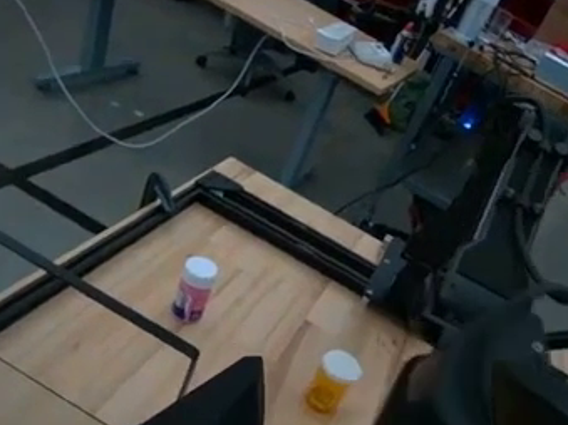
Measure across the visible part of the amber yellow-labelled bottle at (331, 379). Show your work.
True size ≈ 7.8 cm
Endpoints: (311, 408), (350, 355)
Size in the image = √((350 − 311)² + (408 − 355)²) = 66 px
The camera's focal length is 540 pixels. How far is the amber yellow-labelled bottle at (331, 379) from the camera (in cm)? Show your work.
Depth = focal length × true size / size in the image = 540 × 7.8 / 66 = 63.8 cm
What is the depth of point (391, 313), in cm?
84.7
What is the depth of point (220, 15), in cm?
444.1
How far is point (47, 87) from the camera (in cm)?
257.1
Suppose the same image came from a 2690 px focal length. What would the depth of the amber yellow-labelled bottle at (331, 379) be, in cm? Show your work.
Depth = focal length × true size / size in the image = 2690 × 7.8 / 66 = 317.9 cm
